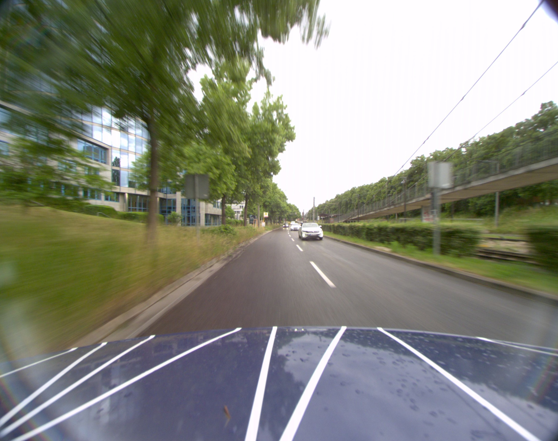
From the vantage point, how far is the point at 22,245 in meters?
4.35

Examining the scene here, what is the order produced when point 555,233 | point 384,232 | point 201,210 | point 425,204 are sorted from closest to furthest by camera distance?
point 555,233 < point 384,232 < point 425,204 < point 201,210

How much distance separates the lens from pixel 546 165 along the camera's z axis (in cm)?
1019

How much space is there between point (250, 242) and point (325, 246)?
6.05 metres

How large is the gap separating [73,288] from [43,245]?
2.73 meters

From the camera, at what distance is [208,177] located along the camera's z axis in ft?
28.1

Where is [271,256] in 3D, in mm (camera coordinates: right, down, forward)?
(-348, 1687, 9385)

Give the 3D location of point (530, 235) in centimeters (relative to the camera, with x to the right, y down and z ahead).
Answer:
(656, 39, 543)

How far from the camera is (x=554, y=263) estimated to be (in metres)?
5.17

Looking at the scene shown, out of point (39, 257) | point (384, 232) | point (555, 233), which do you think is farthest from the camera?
point (384, 232)

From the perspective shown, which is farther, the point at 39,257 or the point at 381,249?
the point at 381,249

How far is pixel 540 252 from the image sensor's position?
17.3 ft

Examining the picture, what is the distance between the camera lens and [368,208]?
33.0 meters

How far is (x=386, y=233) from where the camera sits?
12604 mm

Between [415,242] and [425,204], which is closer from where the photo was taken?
[415,242]

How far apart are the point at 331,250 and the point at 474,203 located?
4185cm

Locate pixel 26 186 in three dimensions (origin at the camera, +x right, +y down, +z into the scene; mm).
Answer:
(-11670, -1555, 9268)

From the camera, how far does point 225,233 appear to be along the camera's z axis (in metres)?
13.1

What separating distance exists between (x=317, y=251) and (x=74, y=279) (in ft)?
30.4

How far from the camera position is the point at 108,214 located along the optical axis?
23.7 metres

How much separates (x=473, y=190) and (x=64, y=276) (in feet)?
70.7

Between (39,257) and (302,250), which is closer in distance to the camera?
(39,257)

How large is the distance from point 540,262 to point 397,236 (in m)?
6.41
